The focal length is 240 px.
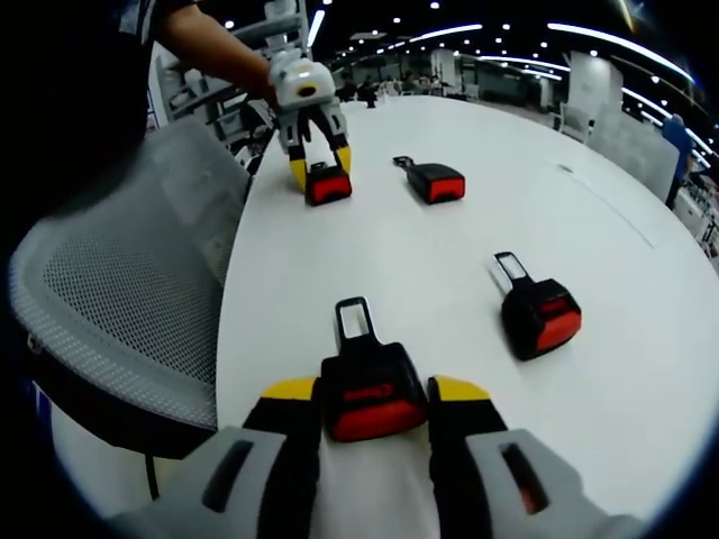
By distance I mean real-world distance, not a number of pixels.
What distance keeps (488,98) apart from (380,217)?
6.456m

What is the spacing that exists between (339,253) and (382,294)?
0.196 ft

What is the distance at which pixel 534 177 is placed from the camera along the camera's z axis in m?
0.292

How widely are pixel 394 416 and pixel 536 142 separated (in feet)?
2.467

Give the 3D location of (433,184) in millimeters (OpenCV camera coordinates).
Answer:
(68, -94, 226)

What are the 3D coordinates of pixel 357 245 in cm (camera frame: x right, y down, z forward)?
(-0.8, -2.7, 20.9)

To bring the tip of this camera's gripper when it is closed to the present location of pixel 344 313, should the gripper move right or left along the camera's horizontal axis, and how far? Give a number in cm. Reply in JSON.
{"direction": "left", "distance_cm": 2.0}

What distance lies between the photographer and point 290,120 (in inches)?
10.44

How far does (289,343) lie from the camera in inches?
5.81

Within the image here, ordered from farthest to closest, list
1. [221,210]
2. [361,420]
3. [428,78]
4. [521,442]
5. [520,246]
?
[428,78], [221,210], [520,246], [361,420], [521,442]

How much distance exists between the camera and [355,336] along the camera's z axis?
0.143 metres

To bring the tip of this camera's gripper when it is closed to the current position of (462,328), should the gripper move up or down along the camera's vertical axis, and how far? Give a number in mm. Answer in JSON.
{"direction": "up", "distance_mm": 28}

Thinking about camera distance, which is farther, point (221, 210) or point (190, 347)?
point (221, 210)

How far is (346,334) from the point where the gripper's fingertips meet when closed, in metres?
0.037

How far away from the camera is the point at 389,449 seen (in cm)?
9.7

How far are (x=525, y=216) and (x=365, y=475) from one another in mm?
279

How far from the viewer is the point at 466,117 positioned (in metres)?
0.667

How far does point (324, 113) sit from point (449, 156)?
0.714 ft

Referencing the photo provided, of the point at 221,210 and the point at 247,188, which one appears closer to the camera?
the point at 221,210

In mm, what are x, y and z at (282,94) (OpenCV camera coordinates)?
(-104, -223, 215)

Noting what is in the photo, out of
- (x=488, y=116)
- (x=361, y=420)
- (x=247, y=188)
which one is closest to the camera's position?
(x=361, y=420)

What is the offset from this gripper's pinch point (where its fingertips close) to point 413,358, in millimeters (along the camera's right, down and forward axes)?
(23, -13, 7)

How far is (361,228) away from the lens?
22.6cm

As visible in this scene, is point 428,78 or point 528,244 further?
point 428,78

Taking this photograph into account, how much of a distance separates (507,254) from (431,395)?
13.0 centimetres

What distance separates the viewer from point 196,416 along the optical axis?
106 mm

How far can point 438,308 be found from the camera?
0.507 ft
